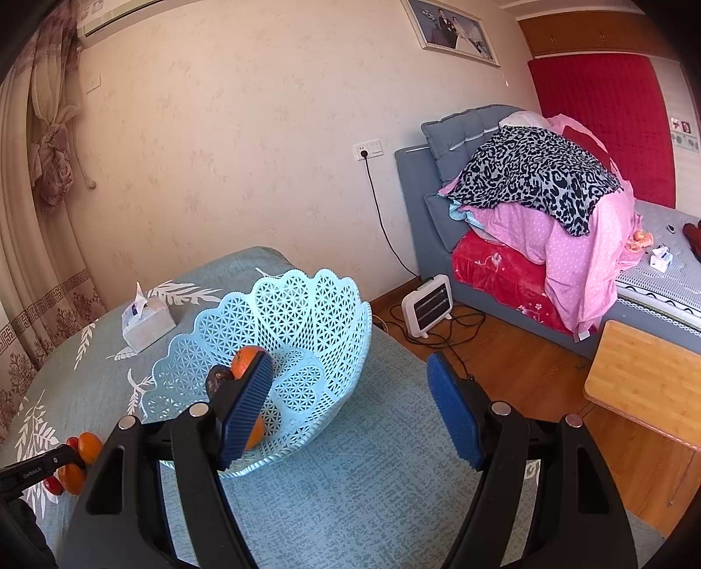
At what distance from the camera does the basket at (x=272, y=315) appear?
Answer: Somewhere near 28 cm.
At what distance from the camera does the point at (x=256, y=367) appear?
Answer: Somewhere near 10 cm.
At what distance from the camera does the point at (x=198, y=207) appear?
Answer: Somewhere near 103 cm.
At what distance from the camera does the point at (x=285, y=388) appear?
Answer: Somewhere near 22 cm.
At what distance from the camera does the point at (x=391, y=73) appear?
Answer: Somewhere near 124 cm.
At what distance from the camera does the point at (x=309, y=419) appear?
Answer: Somewhere near 18 cm.
